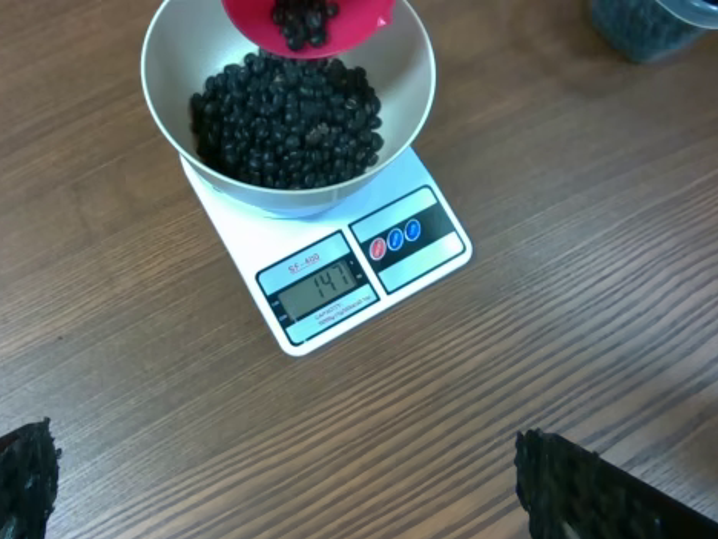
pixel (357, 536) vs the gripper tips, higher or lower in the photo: lower
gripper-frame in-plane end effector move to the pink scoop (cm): right: 3 / up: 8
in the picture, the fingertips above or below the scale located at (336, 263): below
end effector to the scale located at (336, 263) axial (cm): 24
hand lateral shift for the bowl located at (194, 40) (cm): left: 7
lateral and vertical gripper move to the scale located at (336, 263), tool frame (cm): right: 2 / down: 7
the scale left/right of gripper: right
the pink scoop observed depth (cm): 25
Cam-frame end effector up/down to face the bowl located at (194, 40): up
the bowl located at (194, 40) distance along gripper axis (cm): 28
